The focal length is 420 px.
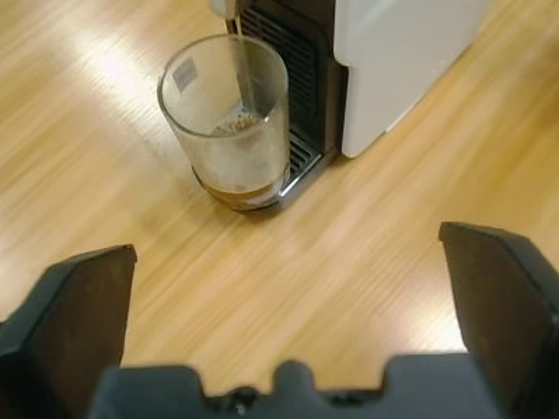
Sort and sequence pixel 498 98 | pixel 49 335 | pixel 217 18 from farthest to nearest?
pixel 217 18, pixel 498 98, pixel 49 335

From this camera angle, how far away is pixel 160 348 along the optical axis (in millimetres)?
277

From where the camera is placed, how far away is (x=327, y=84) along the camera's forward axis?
259 millimetres

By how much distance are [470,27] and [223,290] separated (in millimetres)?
281

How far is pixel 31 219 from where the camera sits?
334 mm

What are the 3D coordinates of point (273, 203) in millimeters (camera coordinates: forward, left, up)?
(304, 4, 4)

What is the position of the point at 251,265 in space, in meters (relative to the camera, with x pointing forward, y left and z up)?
(0.303, 0.021, -0.041)

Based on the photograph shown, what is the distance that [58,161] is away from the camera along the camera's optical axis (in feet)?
1.179

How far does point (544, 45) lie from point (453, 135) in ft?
0.421

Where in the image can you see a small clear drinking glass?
[226,118]

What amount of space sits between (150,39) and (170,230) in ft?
0.663

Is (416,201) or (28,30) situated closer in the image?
(416,201)

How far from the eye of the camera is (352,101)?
27.9 centimetres

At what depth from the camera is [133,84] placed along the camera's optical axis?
394 millimetres

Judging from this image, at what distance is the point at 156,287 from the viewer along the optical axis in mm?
299

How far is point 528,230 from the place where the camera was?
0.986 feet

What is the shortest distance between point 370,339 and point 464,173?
0.151m

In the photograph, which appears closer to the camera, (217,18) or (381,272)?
(381,272)
